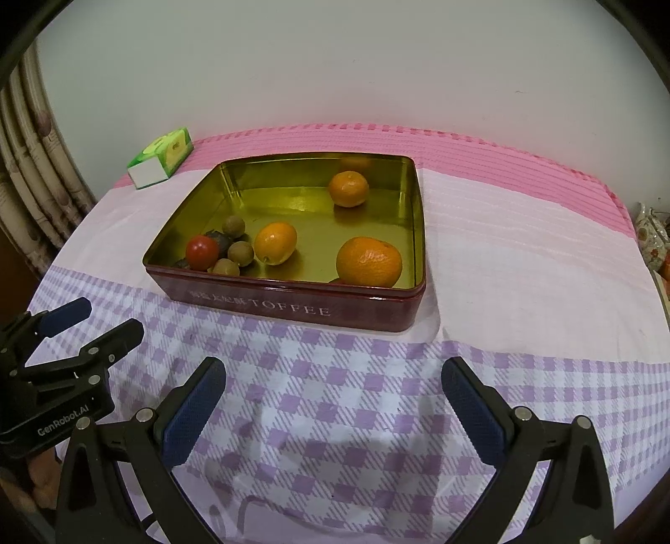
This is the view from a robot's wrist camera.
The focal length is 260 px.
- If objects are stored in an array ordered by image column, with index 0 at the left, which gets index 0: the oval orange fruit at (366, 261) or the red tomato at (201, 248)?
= the red tomato
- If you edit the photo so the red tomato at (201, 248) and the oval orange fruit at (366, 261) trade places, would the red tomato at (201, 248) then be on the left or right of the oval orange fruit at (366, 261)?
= right
